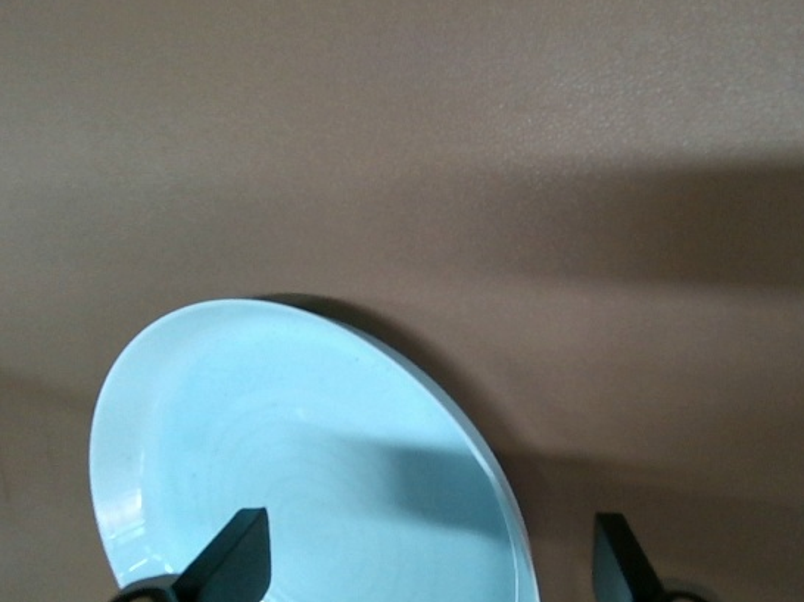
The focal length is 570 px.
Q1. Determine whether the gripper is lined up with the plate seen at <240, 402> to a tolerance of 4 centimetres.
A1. No.

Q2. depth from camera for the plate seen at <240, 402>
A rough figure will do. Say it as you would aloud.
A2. Twenty centimetres.

